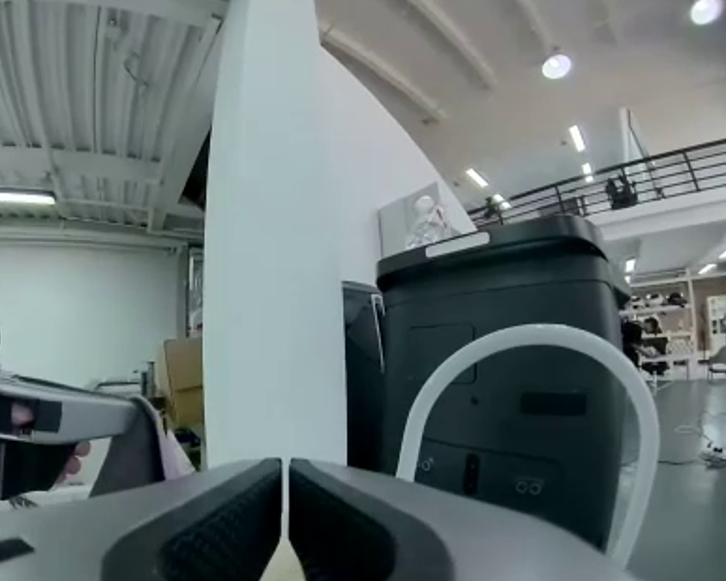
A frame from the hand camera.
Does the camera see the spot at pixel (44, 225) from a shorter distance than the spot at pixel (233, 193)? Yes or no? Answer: No.
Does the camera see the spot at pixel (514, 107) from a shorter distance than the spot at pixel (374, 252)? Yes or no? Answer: No.
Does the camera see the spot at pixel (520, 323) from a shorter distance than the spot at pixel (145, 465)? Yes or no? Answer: No.
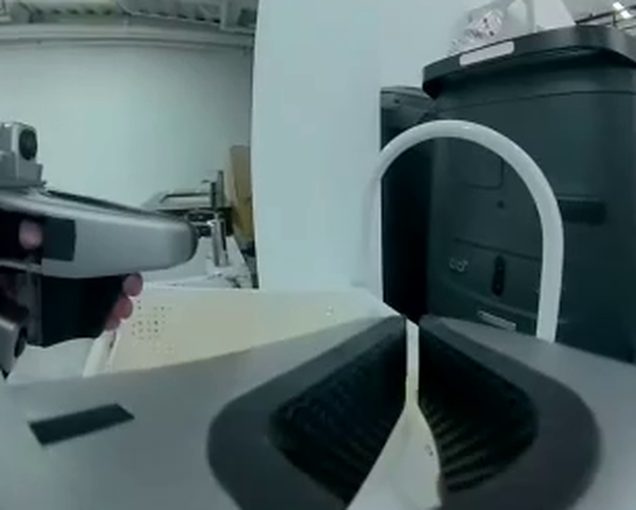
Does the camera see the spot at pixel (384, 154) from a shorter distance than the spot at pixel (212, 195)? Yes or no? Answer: Yes.
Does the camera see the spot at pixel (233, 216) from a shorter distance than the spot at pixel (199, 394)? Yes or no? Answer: No.
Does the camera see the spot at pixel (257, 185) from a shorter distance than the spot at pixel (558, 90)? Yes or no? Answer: No.
